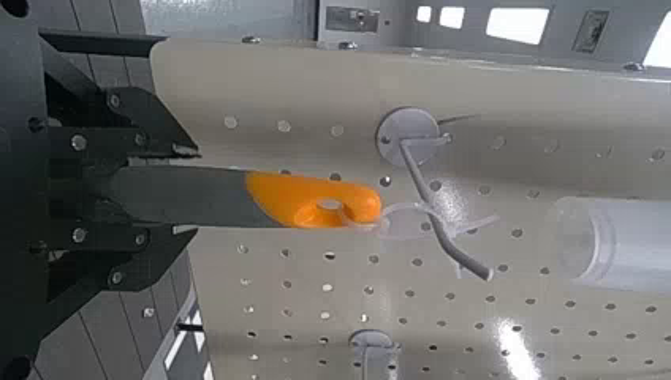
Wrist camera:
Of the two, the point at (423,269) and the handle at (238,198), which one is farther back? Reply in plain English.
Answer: Between the point at (423,269) and the handle at (238,198), the more distant from the lens is the point at (423,269).
